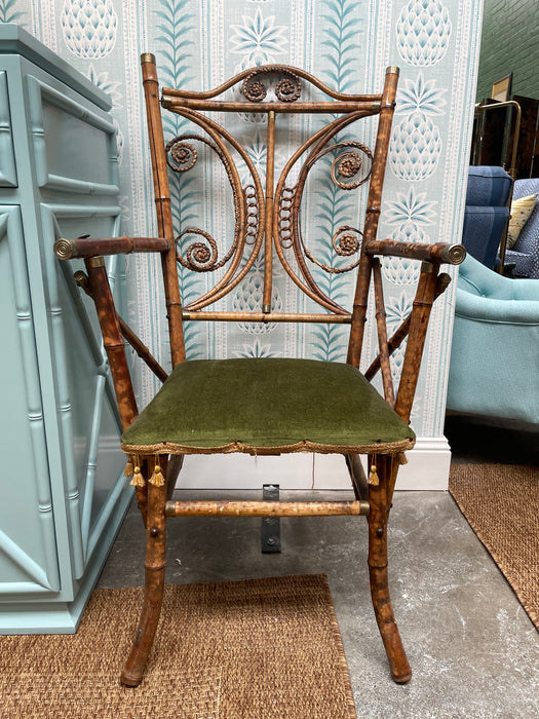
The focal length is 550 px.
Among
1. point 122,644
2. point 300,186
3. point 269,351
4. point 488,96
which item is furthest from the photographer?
point 488,96

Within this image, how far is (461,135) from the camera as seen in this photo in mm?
1523

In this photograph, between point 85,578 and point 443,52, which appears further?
point 443,52

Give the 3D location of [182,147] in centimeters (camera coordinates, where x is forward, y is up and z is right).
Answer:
(139, 54, -22)

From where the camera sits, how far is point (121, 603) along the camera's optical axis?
1227 millimetres

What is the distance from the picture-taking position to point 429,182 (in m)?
1.55

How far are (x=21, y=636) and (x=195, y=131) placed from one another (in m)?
1.28

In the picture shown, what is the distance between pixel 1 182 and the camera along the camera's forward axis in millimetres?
915

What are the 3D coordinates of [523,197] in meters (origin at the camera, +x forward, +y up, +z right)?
(4.30, 1.26, 1.98)

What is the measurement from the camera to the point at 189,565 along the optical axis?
1.38m

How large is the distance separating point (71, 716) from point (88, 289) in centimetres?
74

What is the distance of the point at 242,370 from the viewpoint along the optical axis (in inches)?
46.8

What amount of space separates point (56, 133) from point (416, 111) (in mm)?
962

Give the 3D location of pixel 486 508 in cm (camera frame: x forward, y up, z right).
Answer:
(164, -45, 65)

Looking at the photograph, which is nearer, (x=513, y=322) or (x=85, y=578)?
(x=85, y=578)

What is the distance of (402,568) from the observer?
1.37m

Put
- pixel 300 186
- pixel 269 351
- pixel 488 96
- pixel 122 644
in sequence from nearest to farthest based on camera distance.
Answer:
pixel 122 644, pixel 300 186, pixel 269 351, pixel 488 96

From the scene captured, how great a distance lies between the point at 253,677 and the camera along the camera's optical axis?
103cm

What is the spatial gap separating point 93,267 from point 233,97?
81 cm

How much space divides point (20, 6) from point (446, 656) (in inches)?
72.7

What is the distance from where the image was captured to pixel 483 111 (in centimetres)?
341

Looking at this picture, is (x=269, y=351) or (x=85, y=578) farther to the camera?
(x=269, y=351)

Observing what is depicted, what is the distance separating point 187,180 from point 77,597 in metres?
1.09
